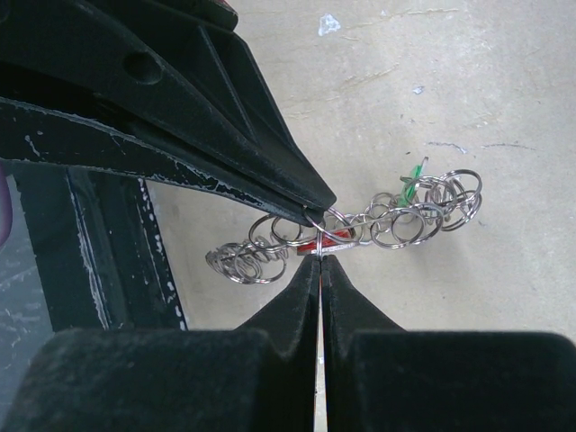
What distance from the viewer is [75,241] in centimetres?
33.5

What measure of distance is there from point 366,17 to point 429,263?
0.617ft

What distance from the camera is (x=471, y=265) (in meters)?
0.264

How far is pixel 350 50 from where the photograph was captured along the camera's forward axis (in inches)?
11.47

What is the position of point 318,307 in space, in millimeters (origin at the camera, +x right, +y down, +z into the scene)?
(8, 24, 103)

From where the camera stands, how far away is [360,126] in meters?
0.287

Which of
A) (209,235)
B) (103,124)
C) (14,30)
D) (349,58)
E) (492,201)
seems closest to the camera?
(14,30)

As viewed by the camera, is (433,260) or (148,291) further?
(148,291)

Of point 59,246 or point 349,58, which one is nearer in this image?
point 349,58

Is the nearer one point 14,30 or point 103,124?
point 14,30

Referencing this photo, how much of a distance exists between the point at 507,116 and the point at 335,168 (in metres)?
0.127

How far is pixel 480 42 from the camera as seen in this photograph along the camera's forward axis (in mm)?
268

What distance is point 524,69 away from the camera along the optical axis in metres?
0.260

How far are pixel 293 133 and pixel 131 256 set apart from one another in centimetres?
16.3

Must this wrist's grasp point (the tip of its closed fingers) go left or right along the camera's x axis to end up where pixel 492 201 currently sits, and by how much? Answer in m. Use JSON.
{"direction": "right", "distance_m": 0.131}

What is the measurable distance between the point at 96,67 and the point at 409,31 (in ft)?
0.805

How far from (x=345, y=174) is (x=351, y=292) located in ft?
0.641

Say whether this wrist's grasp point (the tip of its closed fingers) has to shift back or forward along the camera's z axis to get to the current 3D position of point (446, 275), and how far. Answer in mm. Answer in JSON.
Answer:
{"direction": "forward", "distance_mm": 119}

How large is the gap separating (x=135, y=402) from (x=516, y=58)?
0.314 meters

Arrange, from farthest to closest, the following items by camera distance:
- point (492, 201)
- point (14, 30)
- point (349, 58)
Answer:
point (349, 58) > point (492, 201) > point (14, 30)

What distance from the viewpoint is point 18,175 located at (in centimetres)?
34.9

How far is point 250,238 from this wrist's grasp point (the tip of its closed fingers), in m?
0.155

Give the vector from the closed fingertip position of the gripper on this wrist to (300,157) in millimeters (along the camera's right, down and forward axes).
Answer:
(-8, -41, 6)

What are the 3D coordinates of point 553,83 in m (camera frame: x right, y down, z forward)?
(0.185, -0.093, 0.255)

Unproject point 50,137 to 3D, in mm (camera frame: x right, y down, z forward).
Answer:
(-64, -21, 113)

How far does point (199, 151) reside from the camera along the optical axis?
0.422ft

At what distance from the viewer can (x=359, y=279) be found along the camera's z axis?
0.931 feet
